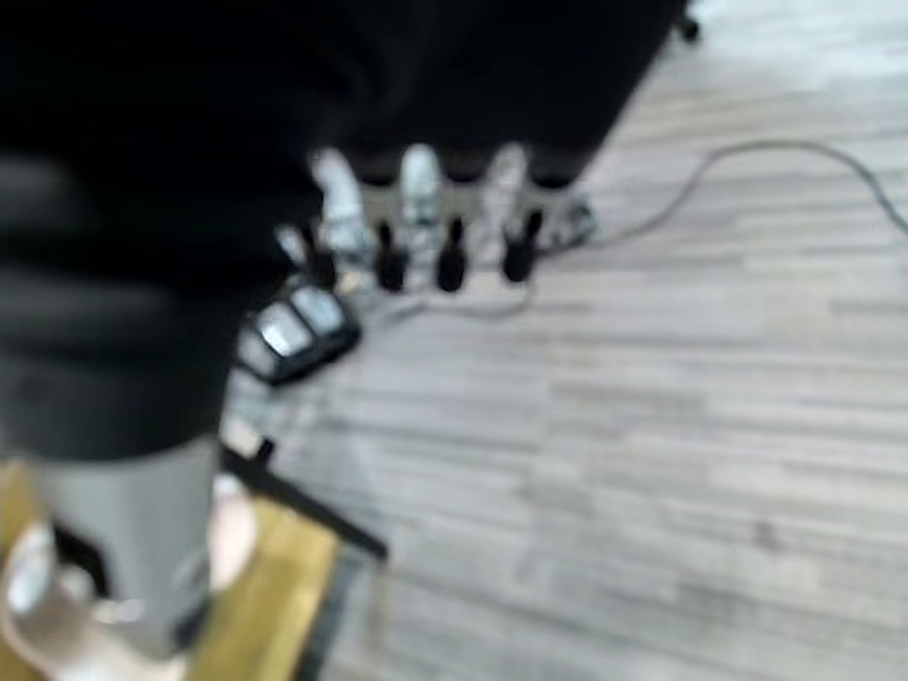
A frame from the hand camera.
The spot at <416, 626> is zero millimetres above the floor.
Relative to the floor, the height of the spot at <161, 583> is five hundred forty-five millimetres.
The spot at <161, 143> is six hundred twenty-six millimetres above the floor.
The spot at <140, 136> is six hundred twenty-eight millimetres above the floor.
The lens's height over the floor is six hundred forty-one millimetres.
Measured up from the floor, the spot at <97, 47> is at six hundred thirty-six millimetres.
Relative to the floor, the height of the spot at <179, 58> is six hundred thirty-two millimetres.
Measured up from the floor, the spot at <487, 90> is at six hundred four millimetres.
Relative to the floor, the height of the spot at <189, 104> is six hundred twenty-eight millimetres.
